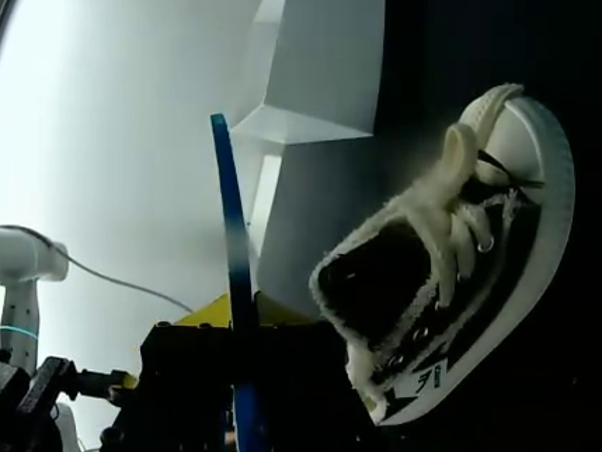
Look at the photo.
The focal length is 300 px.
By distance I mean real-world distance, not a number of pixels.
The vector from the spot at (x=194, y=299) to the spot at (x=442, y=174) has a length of 169.3 cm.
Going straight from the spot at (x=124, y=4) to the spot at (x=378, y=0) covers 154.9 cm.
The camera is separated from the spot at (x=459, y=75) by 21.2 cm.
